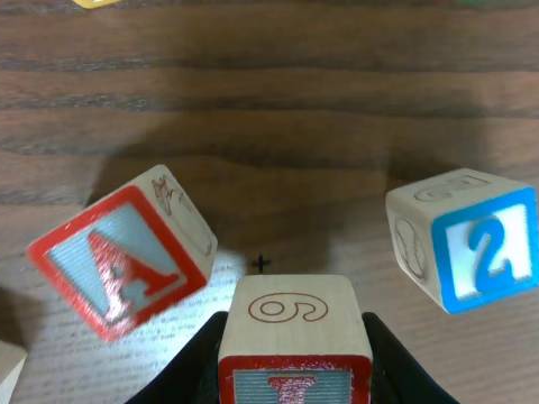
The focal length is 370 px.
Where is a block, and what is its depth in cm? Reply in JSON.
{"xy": [126, 259], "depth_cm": 8.3}
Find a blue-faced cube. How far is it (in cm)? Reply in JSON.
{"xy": [460, 213], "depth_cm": 9.2}
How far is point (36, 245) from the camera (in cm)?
8.0
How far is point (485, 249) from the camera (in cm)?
9.5
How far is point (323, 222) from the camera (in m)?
0.12
